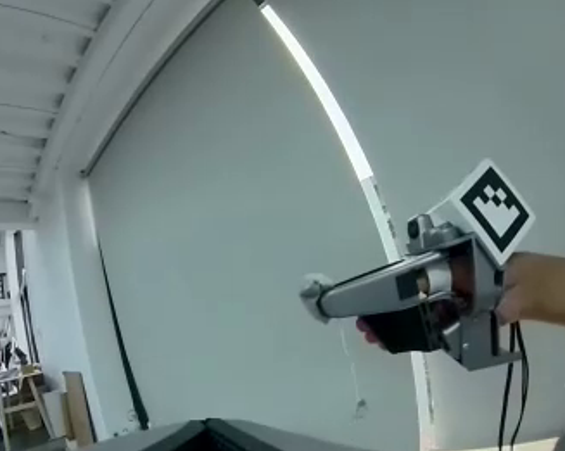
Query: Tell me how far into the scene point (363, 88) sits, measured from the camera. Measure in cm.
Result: 82.1 cm
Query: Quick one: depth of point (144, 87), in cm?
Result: 143.3 cm
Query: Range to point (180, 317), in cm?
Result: 117.4 cm
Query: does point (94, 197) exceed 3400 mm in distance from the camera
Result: no
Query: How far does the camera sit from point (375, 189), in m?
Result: 0.796 m
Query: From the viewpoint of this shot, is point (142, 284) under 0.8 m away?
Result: no
